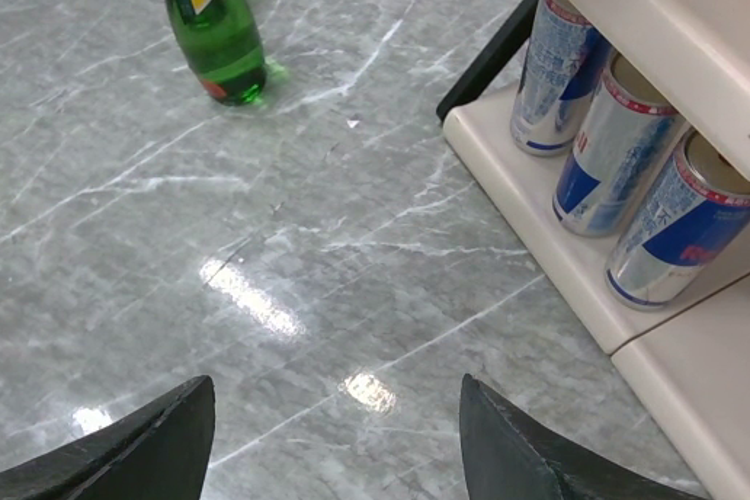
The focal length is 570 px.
Relative to the gripper, the silver can at (567, 50) is on the right.
Distance from the claw tips to the green bottle at (212, 21) is estimated at 407 mm.
